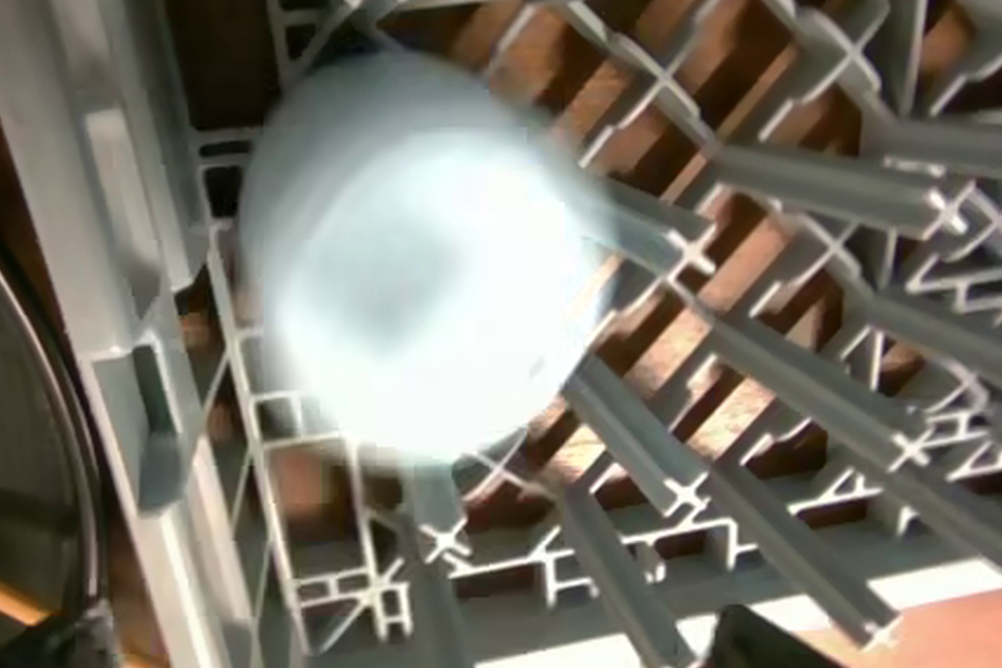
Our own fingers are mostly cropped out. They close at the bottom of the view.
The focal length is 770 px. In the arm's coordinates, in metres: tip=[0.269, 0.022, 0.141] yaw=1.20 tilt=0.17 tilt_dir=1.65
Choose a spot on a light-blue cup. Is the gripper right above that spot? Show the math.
Light-blue cup: at (415, 257)
Where the gripper would land: (335, 305)
Offset right in the picture ≈ 0.006 m
Offset up in the picture ≈ 0.039 m
Picture right, in the arm's axes = (cos(yaw), sin(yaw)) = (cos(1.20), sin(1.20)) = (0.362, 0.932)
Picture up, in the arm's axes = (-sin(yaw), cos(yaw)) = (-0.932, 0.362)
Move = offset right * picture right + offset up * picture up = 0.006 * (0.362, 0.932) + 0.039 * (-0.932, 0.362) = (-0.034, 0.020) m
Target = tip + move = (0.269, 0.022) + (-0.034, 0.020) = (0.235, 0.042) m
Length of the move = sqrt((-0.034)^2 + 0.020^2) = 0.039 m
Lined up (within 0.02 m)? 0.039 >= 0.02, so no
